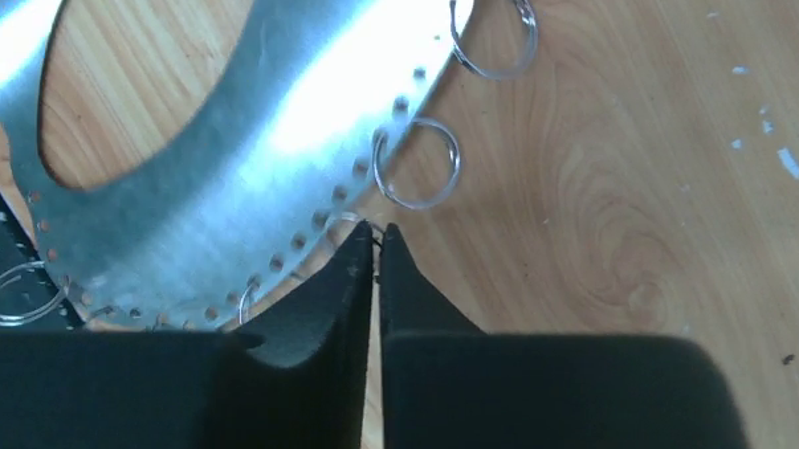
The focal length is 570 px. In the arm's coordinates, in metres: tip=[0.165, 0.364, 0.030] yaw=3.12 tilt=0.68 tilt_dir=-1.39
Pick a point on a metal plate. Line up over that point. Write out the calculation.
Metal plate: at (212, 220)
Spot straight below the gripper: (386, 222)
Gap right in the picture ≈ -0.052 m
Gap up in the picture ≈ -0.002 m
Picture right, in the arm's axes = (cos(yaw), sin(yaw)) = (cos(3.12), sin(3.12)) = (-1.000, 0.022)
Picture up, in the arm's axes = (-sin(yaw), cos(yaw)) = (-0.022, -1.000)
Move = gap right × picture right + gap up × picture up = -0.052 × (-1.000, 0.022) + (-0.002) × (-0.022, -1.000) = (0.052, 0.001) m
New position = tip + move = (0.165, 0.364) + (0.052, 0.001) = (0.217, 0.365) m
Distance to move = √(0.052² + 0.001²) = 0.052 m
Lined up before moving (within 0.02 m)? 0.052 ≥ 0.02, so no
